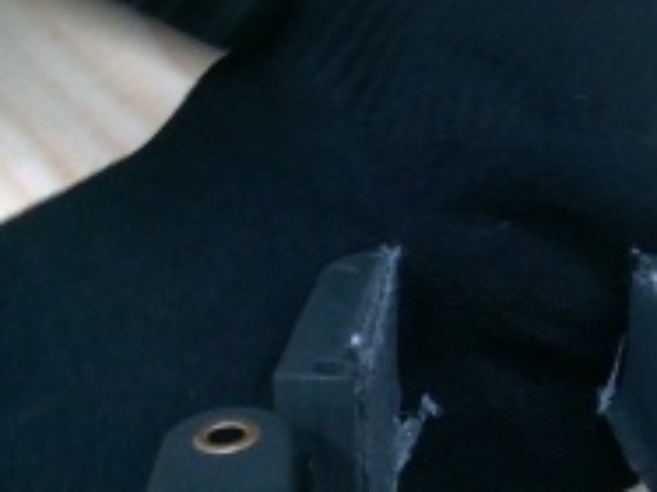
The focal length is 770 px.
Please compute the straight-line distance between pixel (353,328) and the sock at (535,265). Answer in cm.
3.6 centimeters.
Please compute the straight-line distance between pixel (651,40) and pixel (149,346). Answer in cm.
10.1 centimeters.
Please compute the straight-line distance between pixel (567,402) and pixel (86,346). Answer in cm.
6.3 centimeters.
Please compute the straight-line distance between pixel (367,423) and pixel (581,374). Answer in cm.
3.5 centimeters.
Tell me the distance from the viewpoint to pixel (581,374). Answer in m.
0.094 meters.
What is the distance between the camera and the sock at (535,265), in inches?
4.0 inches.
